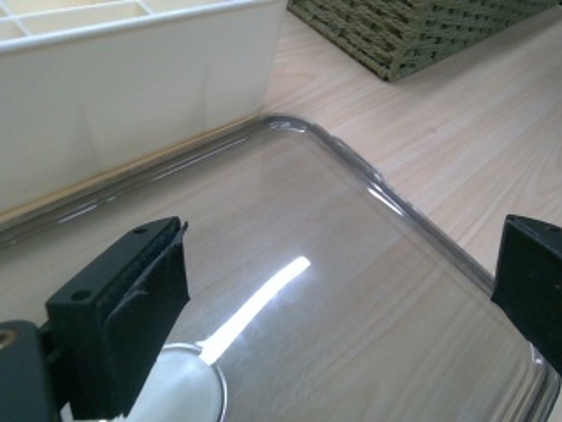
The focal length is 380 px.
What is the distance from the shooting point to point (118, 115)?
0.166 m

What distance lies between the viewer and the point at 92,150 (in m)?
0.172

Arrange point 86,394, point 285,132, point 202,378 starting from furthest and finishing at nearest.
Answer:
point 285,132, point 202,378, point 86,394

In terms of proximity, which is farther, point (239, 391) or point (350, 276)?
point (350, 276)

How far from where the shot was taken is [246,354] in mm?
151

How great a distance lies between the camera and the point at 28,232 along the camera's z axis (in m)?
0.167

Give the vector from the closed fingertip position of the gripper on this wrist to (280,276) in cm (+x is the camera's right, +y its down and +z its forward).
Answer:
(-1.7, 2.4, 6.2)

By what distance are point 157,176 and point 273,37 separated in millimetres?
92

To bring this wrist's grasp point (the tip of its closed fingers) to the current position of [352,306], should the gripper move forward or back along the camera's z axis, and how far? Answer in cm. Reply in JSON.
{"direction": "forward", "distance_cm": 5.8}

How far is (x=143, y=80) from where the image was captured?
0.528ft

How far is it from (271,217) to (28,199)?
0.350 ft

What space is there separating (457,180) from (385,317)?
0.113 m

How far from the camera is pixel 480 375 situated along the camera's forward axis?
159mm

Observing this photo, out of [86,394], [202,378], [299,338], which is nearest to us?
[86,394]

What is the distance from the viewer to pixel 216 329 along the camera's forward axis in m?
0.155

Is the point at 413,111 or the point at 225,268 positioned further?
the point at 413,111

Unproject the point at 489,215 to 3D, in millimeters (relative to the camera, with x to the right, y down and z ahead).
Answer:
(125, 3, 220)

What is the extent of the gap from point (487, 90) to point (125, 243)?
32.1cm

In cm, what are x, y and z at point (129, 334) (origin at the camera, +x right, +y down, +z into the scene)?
(-2.8, 2.3, 7.1)

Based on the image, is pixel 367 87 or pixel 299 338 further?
pixel 367 87

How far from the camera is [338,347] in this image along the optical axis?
15.8 cm

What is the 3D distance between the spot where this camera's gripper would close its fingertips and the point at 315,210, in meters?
0.089

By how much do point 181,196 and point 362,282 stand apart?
9.8 cm

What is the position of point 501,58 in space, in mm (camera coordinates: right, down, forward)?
(208, -144, 345)

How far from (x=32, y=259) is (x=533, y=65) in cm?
42.3

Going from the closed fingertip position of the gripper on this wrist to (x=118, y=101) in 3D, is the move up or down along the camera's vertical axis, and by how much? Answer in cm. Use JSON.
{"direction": "up", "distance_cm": 5.2}

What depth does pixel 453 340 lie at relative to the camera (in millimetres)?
167
